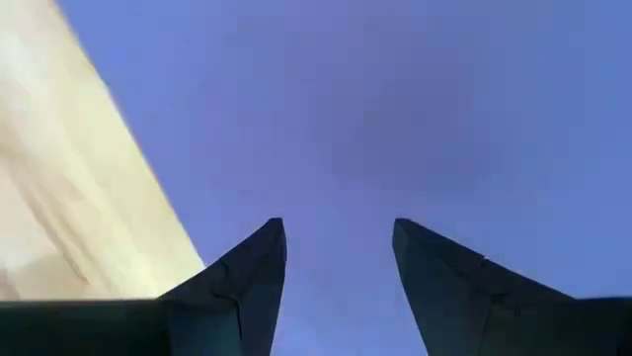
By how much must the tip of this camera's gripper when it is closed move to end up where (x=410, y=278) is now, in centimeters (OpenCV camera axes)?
(1.7, 1.0, -1.7)

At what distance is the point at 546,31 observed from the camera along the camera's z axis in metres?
0.100

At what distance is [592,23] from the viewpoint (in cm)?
9.7

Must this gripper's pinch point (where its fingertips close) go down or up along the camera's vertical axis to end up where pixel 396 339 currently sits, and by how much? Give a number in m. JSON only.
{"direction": "down", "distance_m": 0.050}

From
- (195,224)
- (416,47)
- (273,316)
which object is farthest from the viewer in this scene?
(195,224)

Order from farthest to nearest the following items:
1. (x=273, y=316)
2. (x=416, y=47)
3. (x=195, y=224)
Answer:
(x=195, y=224) → (x=416, y=47) → (x=273, y=316)

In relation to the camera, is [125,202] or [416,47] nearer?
[416,47]

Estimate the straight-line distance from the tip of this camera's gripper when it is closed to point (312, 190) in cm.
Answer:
2.7

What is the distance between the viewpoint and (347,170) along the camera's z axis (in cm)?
12.3

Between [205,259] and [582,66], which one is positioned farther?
[205,259]

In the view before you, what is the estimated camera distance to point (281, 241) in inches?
3.51

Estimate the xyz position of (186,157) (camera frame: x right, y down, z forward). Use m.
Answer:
(-0.055, -0.009, 0.136)

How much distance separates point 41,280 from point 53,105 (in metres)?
0.097

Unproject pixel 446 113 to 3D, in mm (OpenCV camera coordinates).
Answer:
(46, -23, 112)

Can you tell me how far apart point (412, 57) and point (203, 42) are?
0.257 ft

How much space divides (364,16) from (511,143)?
0.067 metres

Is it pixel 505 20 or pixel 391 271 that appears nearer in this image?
pixel 505 20

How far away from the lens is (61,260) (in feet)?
0.540

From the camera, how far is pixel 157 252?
151mm

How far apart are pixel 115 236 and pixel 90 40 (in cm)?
8.8

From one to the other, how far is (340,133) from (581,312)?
0.090m

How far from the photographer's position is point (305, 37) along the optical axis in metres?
0.115

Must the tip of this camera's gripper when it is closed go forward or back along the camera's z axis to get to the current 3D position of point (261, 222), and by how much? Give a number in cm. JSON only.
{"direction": "forward", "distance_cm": 2.7}

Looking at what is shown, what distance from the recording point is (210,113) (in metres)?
0.129

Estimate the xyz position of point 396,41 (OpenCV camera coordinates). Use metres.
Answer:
(0.028, -0.047, 0.109)

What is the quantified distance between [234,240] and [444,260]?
9.4cm

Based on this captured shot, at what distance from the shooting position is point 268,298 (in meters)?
0.077
